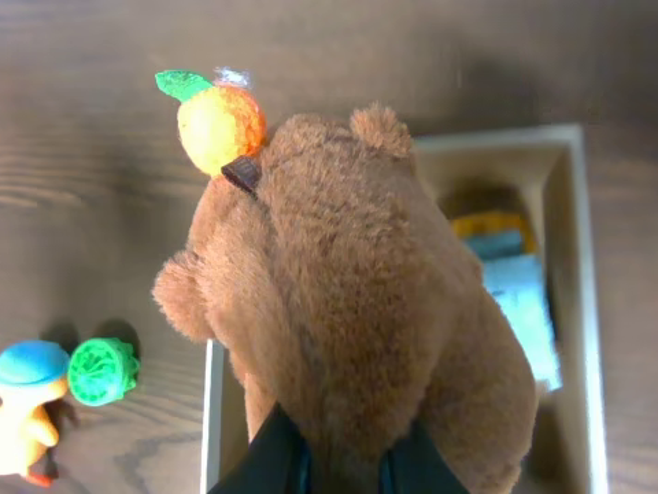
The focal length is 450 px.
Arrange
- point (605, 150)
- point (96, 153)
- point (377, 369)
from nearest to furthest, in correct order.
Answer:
point (377, 369) < point (605, 150) < point (96, 153)

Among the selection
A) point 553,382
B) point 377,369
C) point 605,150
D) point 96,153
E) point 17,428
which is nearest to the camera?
point 377,369

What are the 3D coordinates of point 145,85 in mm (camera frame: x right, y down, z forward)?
(-166, -146, 406)

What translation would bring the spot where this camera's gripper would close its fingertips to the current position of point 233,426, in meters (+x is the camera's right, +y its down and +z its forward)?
(-0.054, 0.063, 0.148)

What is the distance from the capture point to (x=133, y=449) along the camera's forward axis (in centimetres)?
36.0

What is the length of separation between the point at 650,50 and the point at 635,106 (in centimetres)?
3.9

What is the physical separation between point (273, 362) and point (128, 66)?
1.394 ft

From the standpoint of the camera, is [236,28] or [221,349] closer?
[221,349]

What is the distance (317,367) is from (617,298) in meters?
0.268

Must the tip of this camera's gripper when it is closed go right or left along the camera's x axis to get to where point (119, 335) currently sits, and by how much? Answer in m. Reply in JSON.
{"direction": "left", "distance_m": 0.178}

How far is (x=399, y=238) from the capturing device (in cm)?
8.3

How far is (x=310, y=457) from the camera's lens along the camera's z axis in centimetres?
6.5

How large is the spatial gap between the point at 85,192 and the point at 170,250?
0.111 m

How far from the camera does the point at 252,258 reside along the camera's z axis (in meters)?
0.086

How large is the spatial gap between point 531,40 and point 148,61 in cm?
32.5

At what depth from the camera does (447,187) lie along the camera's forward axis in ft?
0.950

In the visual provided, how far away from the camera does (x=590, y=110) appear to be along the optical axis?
289 millimetres

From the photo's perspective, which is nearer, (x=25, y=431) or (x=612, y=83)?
(x=612, y=83)

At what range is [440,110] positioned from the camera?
1.049 ft

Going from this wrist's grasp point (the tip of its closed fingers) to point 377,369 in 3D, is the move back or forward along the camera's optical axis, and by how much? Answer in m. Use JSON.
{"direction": "back", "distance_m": 0.021}

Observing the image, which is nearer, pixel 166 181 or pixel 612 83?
pixel 612 83

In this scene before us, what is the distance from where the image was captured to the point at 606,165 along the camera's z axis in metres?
0.282

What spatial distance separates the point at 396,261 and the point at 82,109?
444 mm

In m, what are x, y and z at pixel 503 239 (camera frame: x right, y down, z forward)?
(0.091, -0.004, 0.228)

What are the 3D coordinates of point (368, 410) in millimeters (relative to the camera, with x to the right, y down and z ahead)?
(6, 26, 70)

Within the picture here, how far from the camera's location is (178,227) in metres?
0.375

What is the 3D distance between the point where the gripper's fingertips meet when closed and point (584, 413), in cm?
15.9
